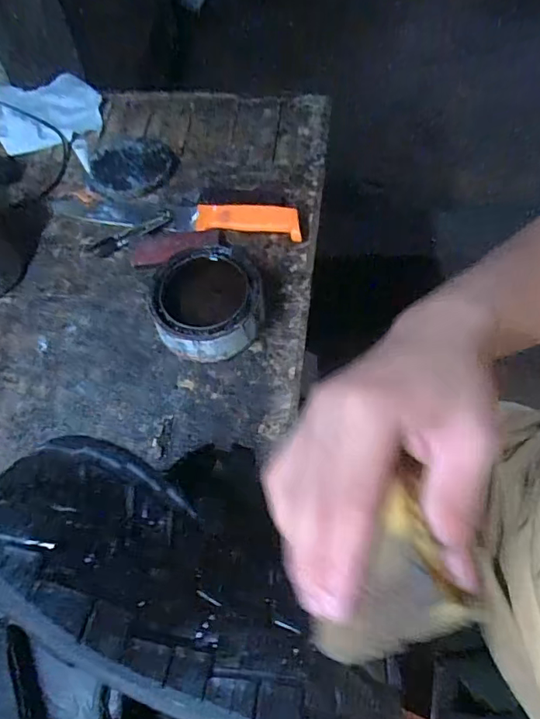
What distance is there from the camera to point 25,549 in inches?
9.32

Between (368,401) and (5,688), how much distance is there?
314mm

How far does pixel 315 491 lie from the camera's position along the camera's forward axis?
22.4 centimetres

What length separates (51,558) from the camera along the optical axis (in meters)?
0.237

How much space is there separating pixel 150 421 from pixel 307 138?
0.376 metres

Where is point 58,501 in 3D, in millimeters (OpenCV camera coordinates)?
(-111, 75, 262)

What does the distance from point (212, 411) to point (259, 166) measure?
0.973ft

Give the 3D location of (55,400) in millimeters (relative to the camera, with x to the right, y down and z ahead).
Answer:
(-202, 39, 481)

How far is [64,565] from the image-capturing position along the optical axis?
0.237 meters

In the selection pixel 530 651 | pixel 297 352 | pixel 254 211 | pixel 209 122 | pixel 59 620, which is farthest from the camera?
pixel 209 122

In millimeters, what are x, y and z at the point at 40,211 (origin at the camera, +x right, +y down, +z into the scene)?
(-254, -160, 587)

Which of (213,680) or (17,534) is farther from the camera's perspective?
(17,534)

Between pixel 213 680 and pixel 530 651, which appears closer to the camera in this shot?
pixel 213 680

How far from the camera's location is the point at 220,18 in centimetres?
59.4

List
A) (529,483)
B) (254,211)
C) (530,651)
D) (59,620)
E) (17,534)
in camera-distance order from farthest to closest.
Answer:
(254,211)
(529,483)
(530,651)
(17,534)
(59,620)

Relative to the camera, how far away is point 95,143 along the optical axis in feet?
2.082

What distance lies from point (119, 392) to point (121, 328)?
0.233 feet

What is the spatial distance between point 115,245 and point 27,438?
22.2cm

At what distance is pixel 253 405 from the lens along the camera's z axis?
1.550 feet

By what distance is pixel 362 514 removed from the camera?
20.6 centimetres

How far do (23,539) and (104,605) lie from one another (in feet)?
0.169

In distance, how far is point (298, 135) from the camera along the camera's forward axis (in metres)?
0.627

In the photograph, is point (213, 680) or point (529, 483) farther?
point (529, 483)
